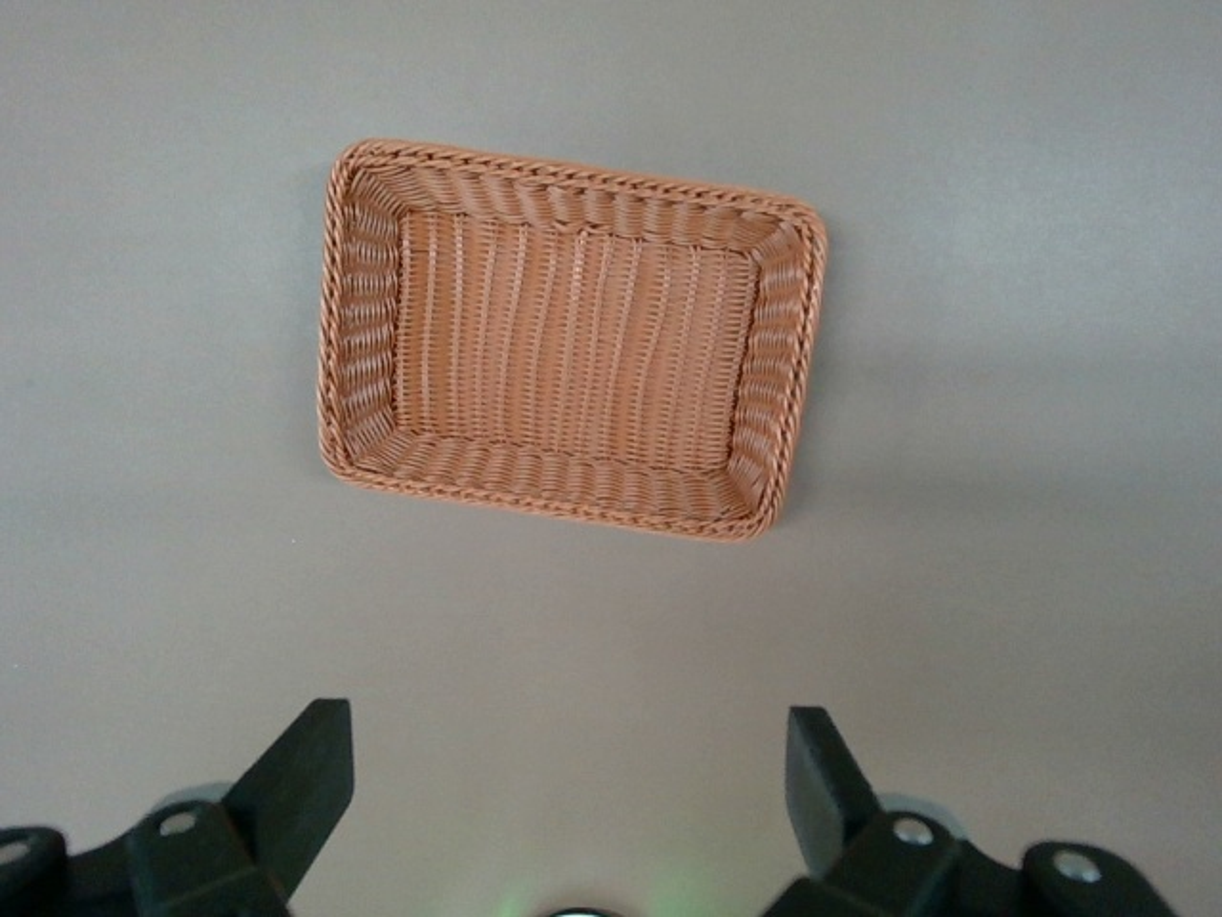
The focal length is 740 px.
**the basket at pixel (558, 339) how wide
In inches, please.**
9.5

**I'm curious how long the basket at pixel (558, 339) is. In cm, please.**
34.4

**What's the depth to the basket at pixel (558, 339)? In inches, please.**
22.7

